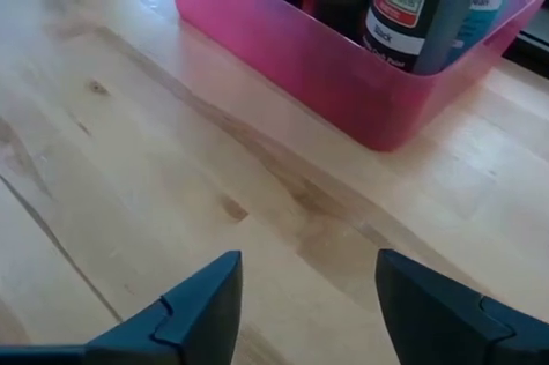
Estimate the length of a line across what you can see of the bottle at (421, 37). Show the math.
True span ≈ 4.8 cm
Opposite edges: (364, 37), (455, 37)
Span in pixels = 455 - 364 = 91 px
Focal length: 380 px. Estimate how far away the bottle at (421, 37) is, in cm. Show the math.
Depth = focal length × true span / span in pixels = 380 × 4.8 / 91 = 20.0 cm
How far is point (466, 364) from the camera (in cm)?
6.8
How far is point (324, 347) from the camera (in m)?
0.177
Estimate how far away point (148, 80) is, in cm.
27.8
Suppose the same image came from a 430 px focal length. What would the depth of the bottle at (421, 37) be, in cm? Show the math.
Depth = focal length × true span / span in pixels = 430 × 4.8 / 91 = 22.7 cm
